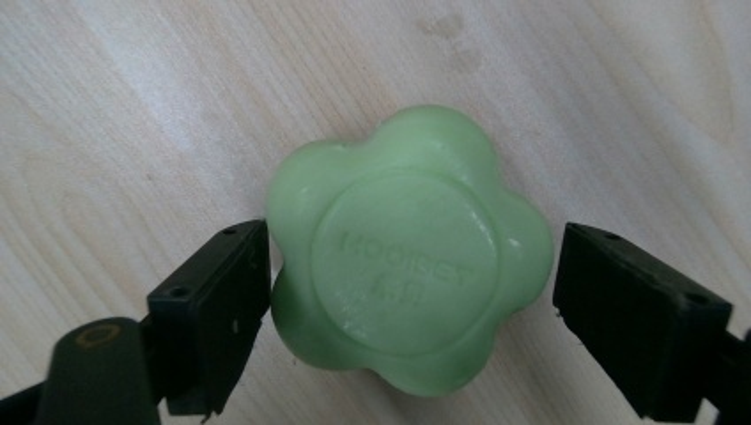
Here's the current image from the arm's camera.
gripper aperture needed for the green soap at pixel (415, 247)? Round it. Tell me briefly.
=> Approximately 6 cm.
